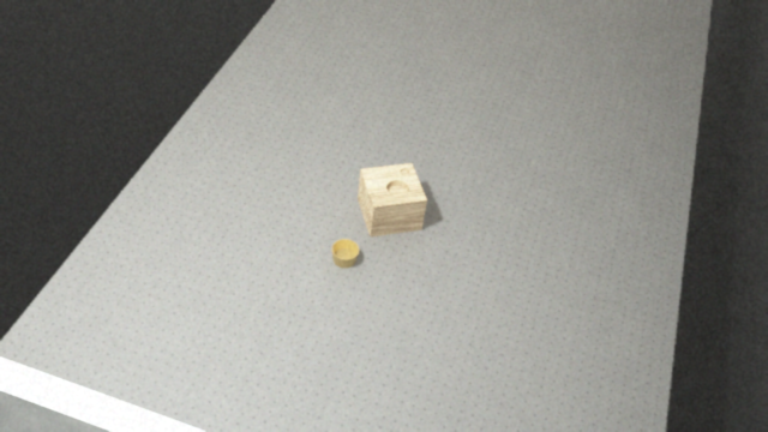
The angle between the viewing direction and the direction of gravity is 44°.
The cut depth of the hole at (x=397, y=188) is 0.4 inches.
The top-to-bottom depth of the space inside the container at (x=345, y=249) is 0.6 inches.
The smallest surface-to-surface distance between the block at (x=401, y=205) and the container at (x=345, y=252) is 1.4 inches.
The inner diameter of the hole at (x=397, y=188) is 1.2 inches.
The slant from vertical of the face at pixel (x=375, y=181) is 90°.
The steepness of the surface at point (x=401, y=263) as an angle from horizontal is 0°.
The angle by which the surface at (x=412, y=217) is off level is 90°.
